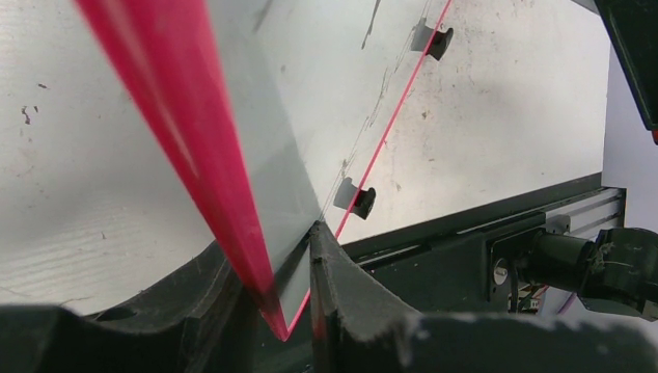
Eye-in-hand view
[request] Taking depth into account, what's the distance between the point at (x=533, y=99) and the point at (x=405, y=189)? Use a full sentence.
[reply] A string stretched from the point at (x=533, y=99) to the point at (x=405, y=189) would measure 24.2 cm.
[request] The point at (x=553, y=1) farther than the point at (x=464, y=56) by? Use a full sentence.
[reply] The offset in depth of the point at (x=553, y=1) relative to the point at (x=464, y=56) is 10.6 cm.
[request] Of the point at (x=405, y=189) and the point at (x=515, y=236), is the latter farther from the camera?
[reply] yes
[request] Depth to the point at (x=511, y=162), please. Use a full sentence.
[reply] The point at (x=511, y=162) sits 52.0 cm from the camera.
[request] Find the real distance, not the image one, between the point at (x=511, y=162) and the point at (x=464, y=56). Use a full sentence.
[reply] The point at (x=511, y=162) and the point at (x=464, y=56) sit about 14.9 cm from each other.
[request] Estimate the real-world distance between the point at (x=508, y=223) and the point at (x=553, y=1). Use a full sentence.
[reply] The point at (x=508, y=223) and the point at (x=553, y=1) sit about 26.8 cm from each other.
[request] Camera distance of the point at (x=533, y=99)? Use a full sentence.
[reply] The point at (x=533, y=99) sits 53.7 cm from the camera.
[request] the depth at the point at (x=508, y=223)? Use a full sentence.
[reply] The scene depth at the point at (x=508, y=223) is 52.5 cm.
